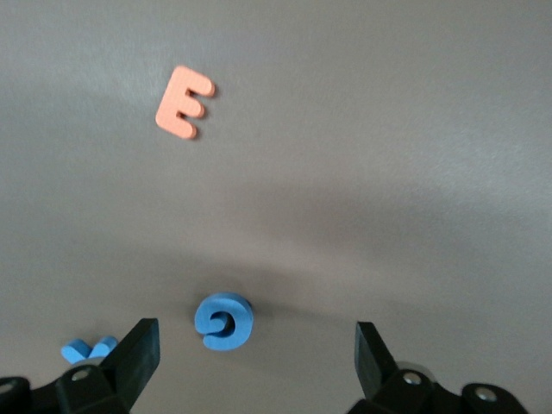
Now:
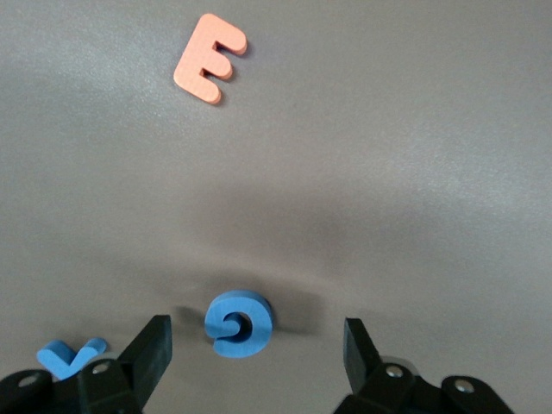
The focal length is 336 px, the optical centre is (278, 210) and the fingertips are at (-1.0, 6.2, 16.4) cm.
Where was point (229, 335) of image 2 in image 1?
[216, 331]
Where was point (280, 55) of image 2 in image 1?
[244, 94]
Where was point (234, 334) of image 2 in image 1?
[220, 330]
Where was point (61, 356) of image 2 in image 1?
[81, 352]
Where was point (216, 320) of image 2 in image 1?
[204, 318]
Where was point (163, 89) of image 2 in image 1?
[147, 129]
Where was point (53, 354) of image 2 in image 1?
[74, 350]
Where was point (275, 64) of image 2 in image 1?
[240, 102]
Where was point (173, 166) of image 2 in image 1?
[162, 188]
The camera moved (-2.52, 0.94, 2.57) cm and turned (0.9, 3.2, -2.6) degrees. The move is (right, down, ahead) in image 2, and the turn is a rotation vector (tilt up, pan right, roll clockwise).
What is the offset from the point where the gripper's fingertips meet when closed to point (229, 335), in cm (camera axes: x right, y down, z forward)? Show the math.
In image 1: (216, 331)
Lens distortion: small
Corrected for the turn = (216, 331) rotated by (-0.9, -3.2, 2.6) degrees = (190, 335)
Disparity in x = 190 - 229 = -39 px
Pixels from centre = 190 - 278 = -88 px
Depth = (focal length * move right - pixels from centre * move ahead) / disparity = (336 * (-2.52) - (-88) * 2.57) / (-39) = (-846.72 - (-226.16)) / (-39) = -620.56 / (-39) = 15.9 cm
Right of the camera = (x - centre x) * depth / focal length = (229 - 278) * 15.9 / 336 = -2.3 cm
Down from the camera = (y - centre y) * depth / focal length = (335 - 210) * 15.9 / 336 = 5.9 cm
Offset = (right, down, depth) - fingertips = (-2.3, 5.9, 15.9) - (-1.0, 6.2, 16.4) = (-1.3, -0.3, -0.5) cm
Between the fingers? yes
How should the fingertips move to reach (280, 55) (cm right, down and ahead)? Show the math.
In image 1: (244, 94)
Lens distortion: small
Corrected for the turn = (244, 94) rotated by (-0.9, -3.2, 2.6) degrees = (230, 97)
Disparity in x = 230 - 280 = -50 px
Pixels from centre = 230 - 278 = -48 px
Depth = (focal length * move right - pixels from centre * move ahead) / disparity = (336 * (-2.52) - (-48) * 2.57) / (-50) = (-846.72 - (-123.36)) / (-50) = -723.36 / (-50) = 14.5 cm
Right of the camera = (x - centre x) * depth / focal length = (280 - 278) * 14.5 / 336 = 0.1 cm
Down from the camera = (y - centre y) * depth / focal length = (55 - 210) * 14.5 / 336 = -6.7 cm
Offset = (right, down, depth) - fingertips = (0.1, -6.7, 14.5) - (-1.0, 6.2, 16.4) = (1.1, -12.9, -1.9) cm
Between the fingers? no
